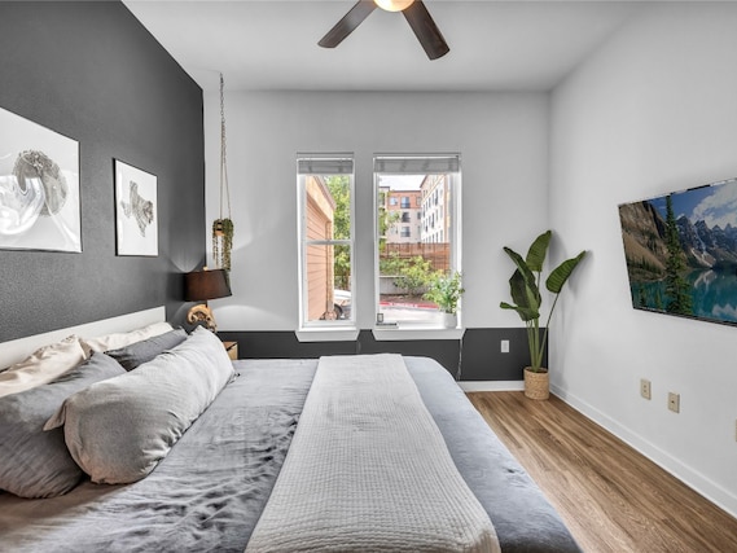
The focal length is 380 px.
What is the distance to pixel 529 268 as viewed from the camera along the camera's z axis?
141 inches

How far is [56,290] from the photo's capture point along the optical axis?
6.03 ft

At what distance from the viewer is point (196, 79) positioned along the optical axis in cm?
342

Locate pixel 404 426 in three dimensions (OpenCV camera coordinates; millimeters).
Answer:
(140, 576, 1465)

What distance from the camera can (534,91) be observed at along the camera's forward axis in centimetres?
370

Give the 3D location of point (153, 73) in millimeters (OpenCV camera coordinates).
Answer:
(-1535, -1453, 2756)

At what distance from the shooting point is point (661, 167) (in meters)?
2.39

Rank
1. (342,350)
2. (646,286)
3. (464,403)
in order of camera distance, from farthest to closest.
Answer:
(342,350), (646,286), (464,403)

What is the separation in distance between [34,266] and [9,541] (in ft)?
3.89

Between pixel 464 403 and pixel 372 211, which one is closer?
pixel 464 403

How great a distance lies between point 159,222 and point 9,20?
1385 millimetres

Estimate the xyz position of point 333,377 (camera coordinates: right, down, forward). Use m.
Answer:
(-0.19, 0.55, 2.10)

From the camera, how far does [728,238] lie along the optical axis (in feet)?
6.13

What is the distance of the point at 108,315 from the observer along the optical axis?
2.21 meters

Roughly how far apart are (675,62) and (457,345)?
8.70 feet

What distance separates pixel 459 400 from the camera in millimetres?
1820

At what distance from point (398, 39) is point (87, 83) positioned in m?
2.01

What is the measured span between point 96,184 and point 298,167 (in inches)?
73.9

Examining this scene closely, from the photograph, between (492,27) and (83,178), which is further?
(492,27)

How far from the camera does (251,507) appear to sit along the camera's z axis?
1088 mm

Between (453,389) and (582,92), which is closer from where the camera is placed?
(453,389)

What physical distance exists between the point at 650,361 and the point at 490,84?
267 centimetres

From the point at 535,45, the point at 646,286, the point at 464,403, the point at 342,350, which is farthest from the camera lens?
the point at 342,350
